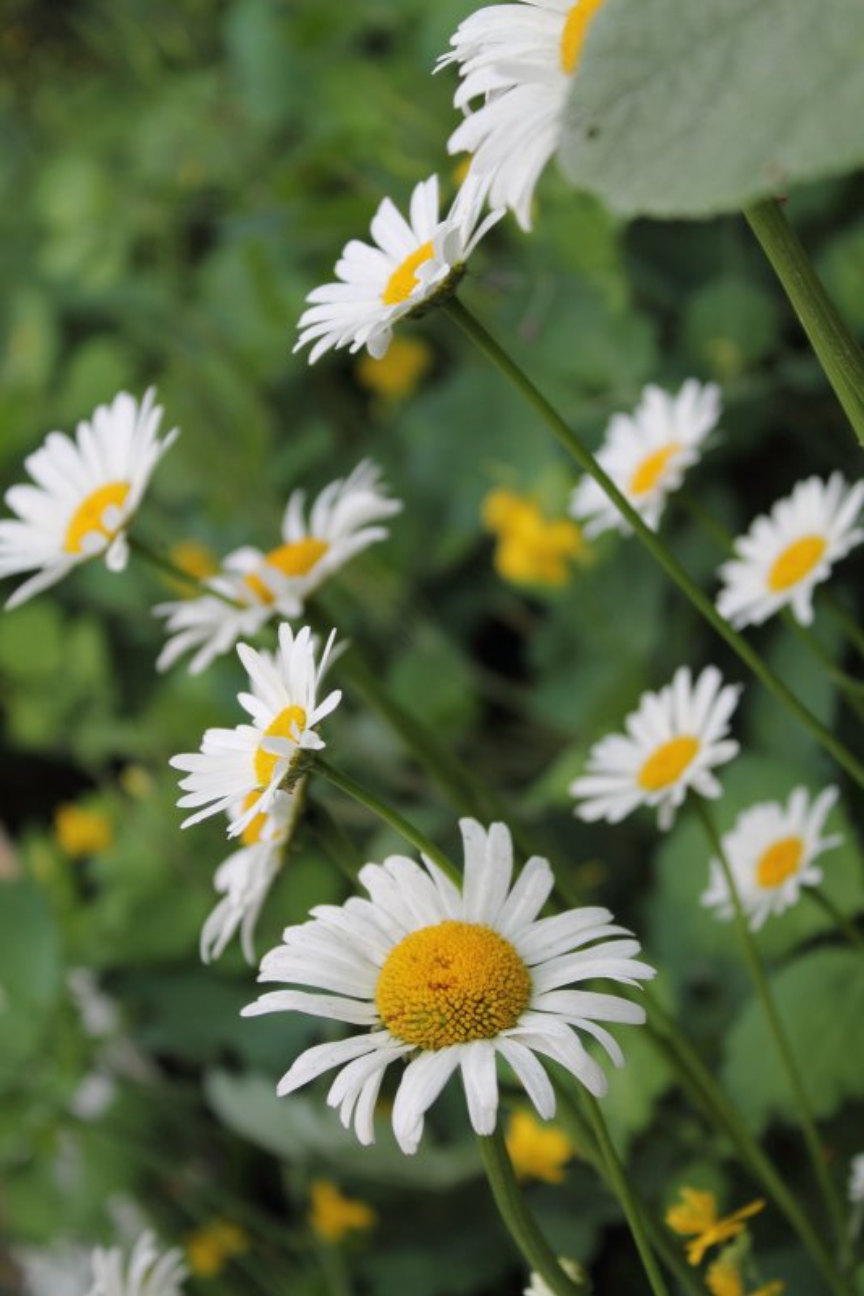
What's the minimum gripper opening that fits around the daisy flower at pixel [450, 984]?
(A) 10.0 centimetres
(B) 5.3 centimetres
(B) 5.3 centimetres
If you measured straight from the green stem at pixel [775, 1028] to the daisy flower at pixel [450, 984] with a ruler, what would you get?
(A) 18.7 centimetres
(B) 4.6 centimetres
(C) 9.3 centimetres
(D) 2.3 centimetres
(C) 9.3 centimetres
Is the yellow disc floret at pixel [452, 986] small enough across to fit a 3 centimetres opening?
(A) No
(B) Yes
(B) Yes
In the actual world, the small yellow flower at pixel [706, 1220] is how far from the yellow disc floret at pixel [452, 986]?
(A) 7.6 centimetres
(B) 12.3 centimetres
(A) 7.6 centimetres
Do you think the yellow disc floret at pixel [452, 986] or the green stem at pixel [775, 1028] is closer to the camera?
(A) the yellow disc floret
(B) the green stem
(A) the yellow disc floret
